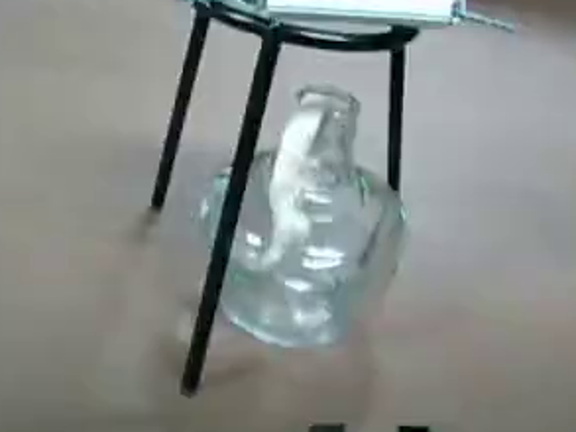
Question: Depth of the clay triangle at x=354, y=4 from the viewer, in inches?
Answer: Looks like 8.9 inches.

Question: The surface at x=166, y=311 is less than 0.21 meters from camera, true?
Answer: No

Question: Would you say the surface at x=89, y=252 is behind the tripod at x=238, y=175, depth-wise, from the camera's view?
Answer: Yes

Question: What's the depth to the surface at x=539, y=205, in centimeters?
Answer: I'd estimate 41.3 centimeters.

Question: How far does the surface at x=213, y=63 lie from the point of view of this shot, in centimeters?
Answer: 49.4 centimeters from the camera.

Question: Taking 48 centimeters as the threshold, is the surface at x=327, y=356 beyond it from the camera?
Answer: No

